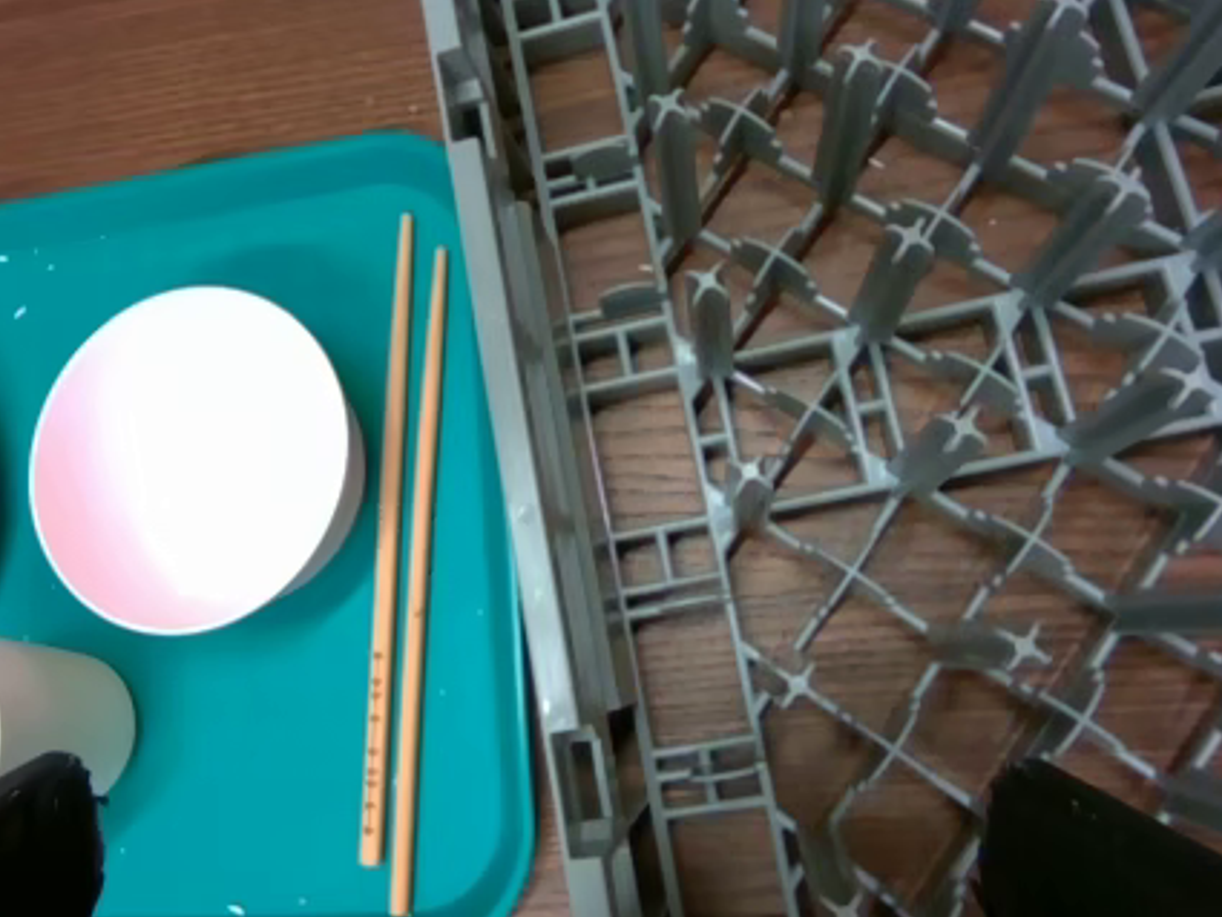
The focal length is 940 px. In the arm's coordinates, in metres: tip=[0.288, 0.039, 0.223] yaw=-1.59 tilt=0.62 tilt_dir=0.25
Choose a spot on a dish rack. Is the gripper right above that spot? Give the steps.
Dish rack: pixel (964, 234)
Where the gripper would land: (664, 680)
Error right in the picture ≈ 0.098 m
Error up in the picture ≈ 0.142 m
Picture right, in the arm's axes = (cos(yaw), sin(yaw)) = (cos(-1.59), sin(-1.59)) = (-0.019, -1.000)
Picture up, in the arm's axes = (-sin(yaw), cos(yaw)) = (1.000, -0.019)
Move = error right * picture right + error up * picture up = 0.098 * (-0.019, -1.000) + 0.142 * (1.000, -0.019) = (0.140, -0.101) m
Target = tip + move = (0.288, 0.039) + (0.140, -0.101) = (0.428, -0.062) m
Length of the move = sqrt(0.140^2 + (-0.101)^2) = 0.173 m
Lined up (within 0.02 m)? 0.173 >= 0.02, so no
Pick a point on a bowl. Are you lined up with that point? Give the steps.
Bowl: pixel (196, 458)
Where the gripper would land: (664, 680)
Error right in the picture ≈ -0.177 m
Error up in the picture ≈ 0.080 m
Picture right, in the arm's axes = (cos(yaw), sin(yaw)) = (cos(-1.59), sin(-1.59)) = (-0.019, -1.000)
Picture up, in the arm's axes = (-sin(yaw), cos(yaw)) = (1.000, -0.019)
Move = error right * picture right + error up * picture up = -0.177 * (-0.019, -1.000) + 0.080 * (1.000, -0.019) = (0.083, 0.175) m
Target = tip + move = (0.288, 0.039) + (0.083, 0.175) = (0.371, 0.214) m
Length of the move = sqrt(0.083^2 + 0.175^2) = 0.194 m
Lined up (within 0.02 m)? 0.194 >= 0.02, so no
